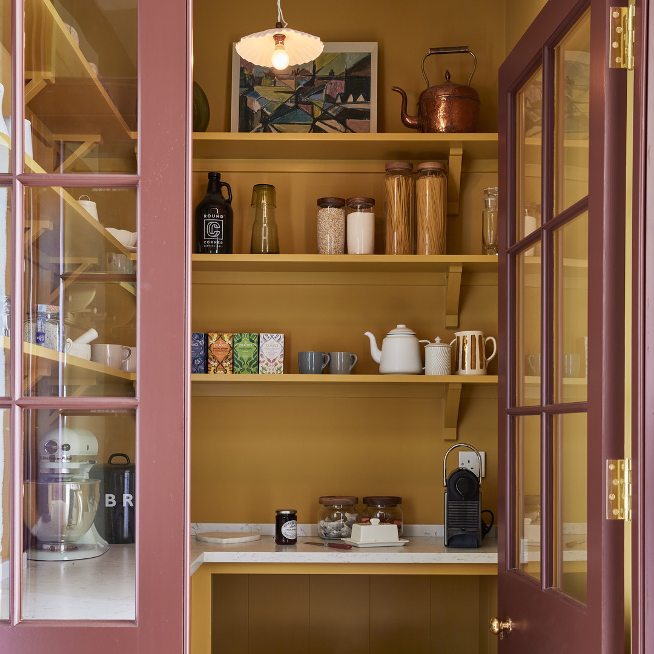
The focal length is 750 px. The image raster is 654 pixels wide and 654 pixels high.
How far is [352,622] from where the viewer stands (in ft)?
9.39

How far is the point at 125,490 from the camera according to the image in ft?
3.96

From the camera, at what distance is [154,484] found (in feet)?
3.94

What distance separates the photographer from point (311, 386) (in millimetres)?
2906

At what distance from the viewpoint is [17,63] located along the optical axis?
1.24 meters

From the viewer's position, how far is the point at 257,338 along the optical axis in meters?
2.75

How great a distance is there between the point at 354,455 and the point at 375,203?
98cm

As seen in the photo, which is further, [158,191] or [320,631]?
[320,631]

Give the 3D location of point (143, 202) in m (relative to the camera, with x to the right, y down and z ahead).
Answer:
(-0.30, -0.20, 1.23)

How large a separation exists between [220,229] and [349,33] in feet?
3.22

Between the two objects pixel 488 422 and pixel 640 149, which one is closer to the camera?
pixel 640 149

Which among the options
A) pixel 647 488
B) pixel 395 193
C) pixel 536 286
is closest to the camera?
pixel 647 488

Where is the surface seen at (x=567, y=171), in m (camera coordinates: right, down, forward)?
(0.50, -0.32, 1.55)

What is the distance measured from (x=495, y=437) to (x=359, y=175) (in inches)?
45.1

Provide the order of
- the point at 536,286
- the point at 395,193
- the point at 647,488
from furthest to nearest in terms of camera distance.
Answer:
the point at 395,193 → the point at 536,286 → the point at 647,488

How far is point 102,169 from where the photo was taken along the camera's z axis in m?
1.26

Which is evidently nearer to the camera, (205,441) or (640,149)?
(640,149)

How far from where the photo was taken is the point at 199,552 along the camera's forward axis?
247cm

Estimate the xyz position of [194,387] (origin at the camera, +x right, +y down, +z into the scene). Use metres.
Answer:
(-0.51, 0.23, 2.88)

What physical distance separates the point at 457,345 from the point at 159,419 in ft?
5.72

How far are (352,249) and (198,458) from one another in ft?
3.29

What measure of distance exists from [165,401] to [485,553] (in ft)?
5.19

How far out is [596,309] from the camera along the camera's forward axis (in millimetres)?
1324
